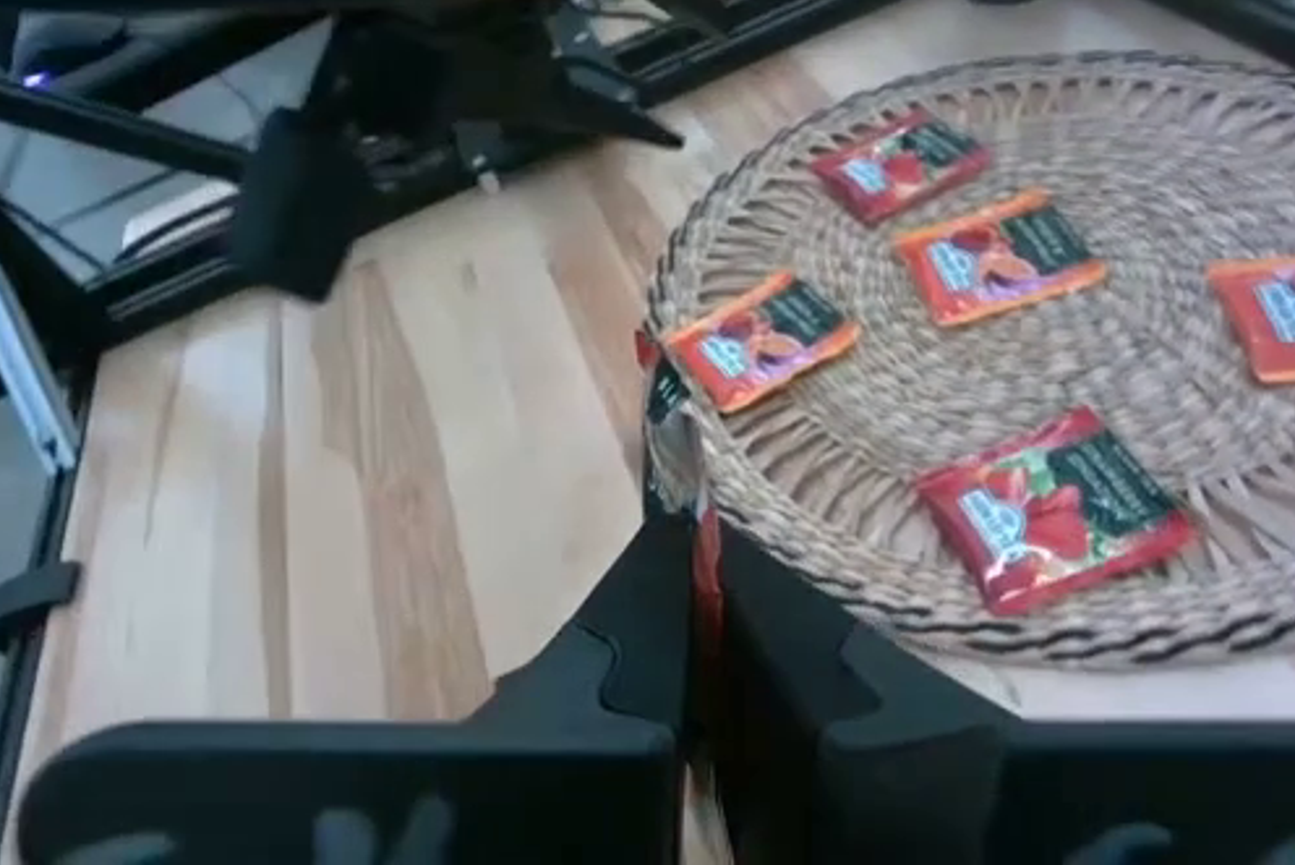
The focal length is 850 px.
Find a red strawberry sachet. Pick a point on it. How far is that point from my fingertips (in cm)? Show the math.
Where the fingertips would meet: at (695, 547), depth ≈ 10.9 cm
Red strawberry sachet: at (1053, 510), depth ≈ 31.2 cm
Ahead = object depth - fingertip depth = 31.2 - 10.9 = 20.3 cm
Right of the fingertips ≈ 15.2 cm
Down from the fingertips ≈ 2.1 cm
Distance = √(ahead² + right² + down²) = √(20.3² + 15.2² + 2.1²) = 25.4 cm
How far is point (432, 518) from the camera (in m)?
0.41
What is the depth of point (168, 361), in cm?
56.6
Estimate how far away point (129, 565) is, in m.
0.45
